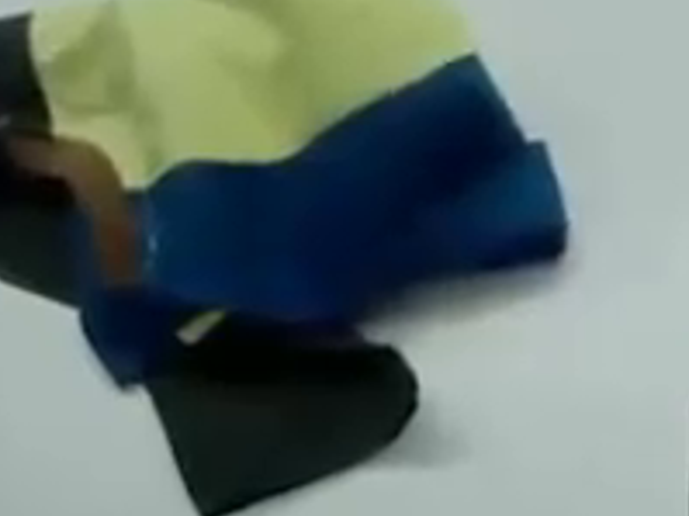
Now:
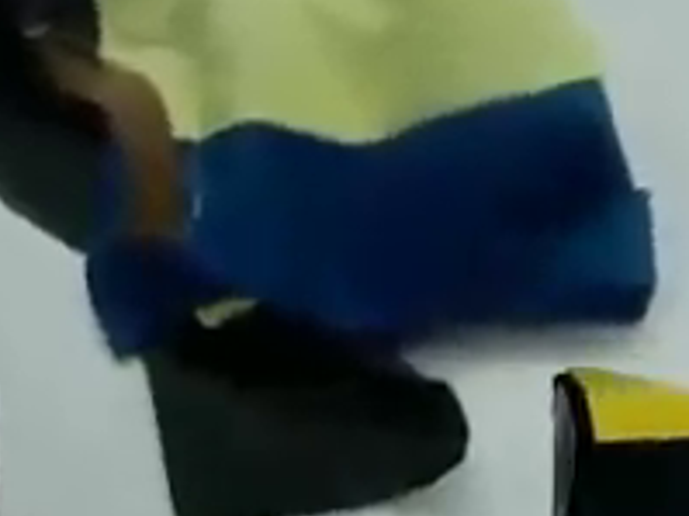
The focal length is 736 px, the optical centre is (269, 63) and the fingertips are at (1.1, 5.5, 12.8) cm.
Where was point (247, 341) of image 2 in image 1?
[224, 348]
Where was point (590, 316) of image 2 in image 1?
[514, 262]
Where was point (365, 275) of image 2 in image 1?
[306, 270]
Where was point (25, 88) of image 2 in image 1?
out of view
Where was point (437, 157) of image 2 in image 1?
[345, 156]
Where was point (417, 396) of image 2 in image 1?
[369, 362]
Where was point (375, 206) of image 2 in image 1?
[301, 209]
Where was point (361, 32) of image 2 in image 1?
[262, 63]
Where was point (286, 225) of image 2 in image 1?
[232, 242]
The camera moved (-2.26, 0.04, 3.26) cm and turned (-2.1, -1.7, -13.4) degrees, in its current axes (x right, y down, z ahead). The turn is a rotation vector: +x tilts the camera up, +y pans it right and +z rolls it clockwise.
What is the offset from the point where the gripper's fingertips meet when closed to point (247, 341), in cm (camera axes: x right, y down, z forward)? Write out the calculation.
Match in image 1: (224, 348)
Lens distortion: too large to triangulate
Depth: about 20.4 cm
Right of the camera: about -0.6 cm
Down from the camera: about 8.1 cm
From the fingertips = (right, down, depth) - fingertips = (-0.6, 8.1, 20.4) - (1.1, 5.5, 12.8) = (-1.7, 2.6, 7.6) cm
Is that point where the fingertips would close? no
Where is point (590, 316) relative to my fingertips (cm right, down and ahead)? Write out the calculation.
Match in image 1: (514, 262)
Lens distortion: too large to triangulate
Depth: about 18.4 cm
Right of the camera: about 9.0 cm
Down from the camera: about 7.1 cm
From the fingertips = (right, down, depth) - fingertips = (9.0, 7.1, 18.4) - (1.1, 5.5, 12.8) = (7.9, 1.6, 5.6) cm
Is that point where the fingertips would close? no
